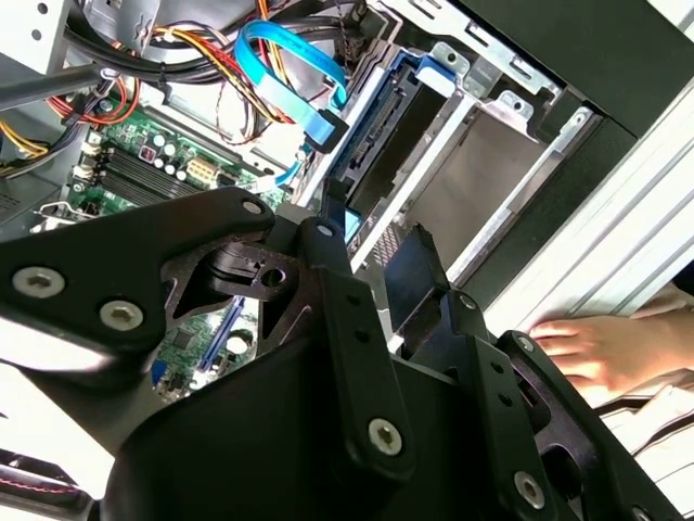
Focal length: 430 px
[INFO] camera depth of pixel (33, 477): 12 inches
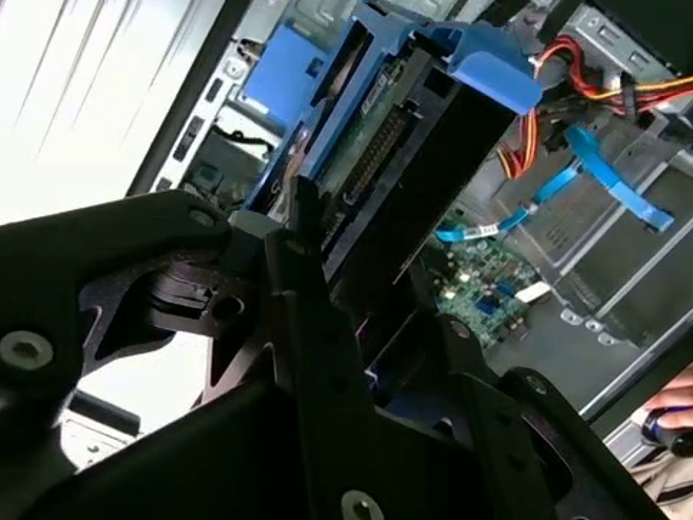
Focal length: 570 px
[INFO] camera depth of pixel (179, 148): 11 inches
